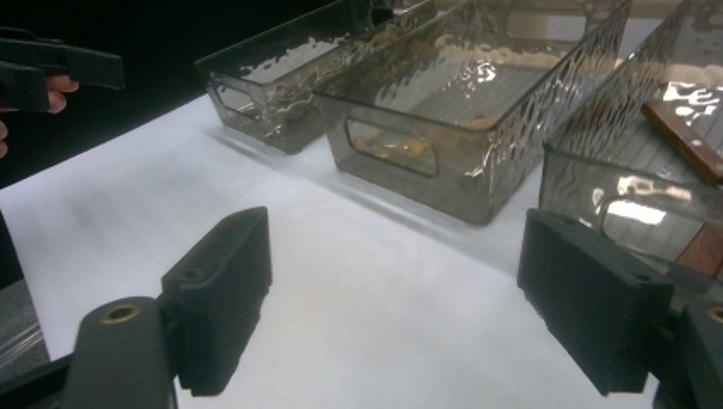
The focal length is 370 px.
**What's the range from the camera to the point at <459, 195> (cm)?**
I'd estimate 24.5 cm.

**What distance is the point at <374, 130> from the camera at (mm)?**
That's 293 mm.

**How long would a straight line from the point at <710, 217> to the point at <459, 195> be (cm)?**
Best guess: 12.4 cm.

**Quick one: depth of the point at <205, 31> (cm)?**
Roughly 58.0 cm from the viewpoint.

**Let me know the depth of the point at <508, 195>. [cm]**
I'd say 26.2 cm.

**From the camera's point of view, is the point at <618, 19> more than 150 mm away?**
yep

